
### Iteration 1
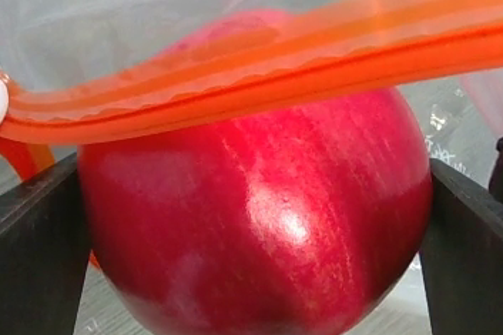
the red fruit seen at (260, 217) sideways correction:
Right by 0.1 inches.

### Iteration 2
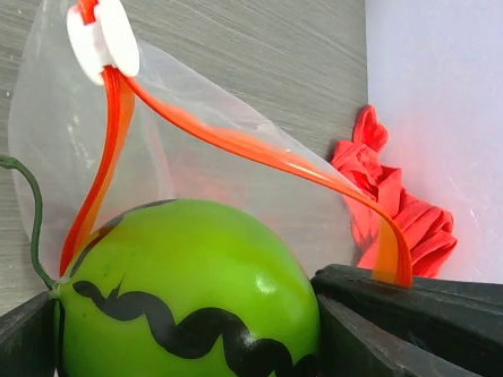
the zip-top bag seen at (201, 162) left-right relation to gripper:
Right.

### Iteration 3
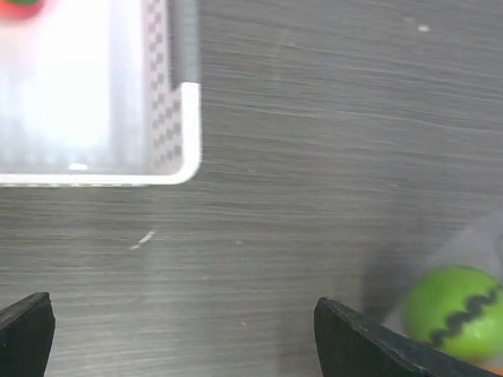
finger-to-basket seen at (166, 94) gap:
8.1 inches.
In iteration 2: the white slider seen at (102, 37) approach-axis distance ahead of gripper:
1.3 inches.
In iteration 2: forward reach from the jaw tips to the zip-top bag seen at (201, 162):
10.8 inches.
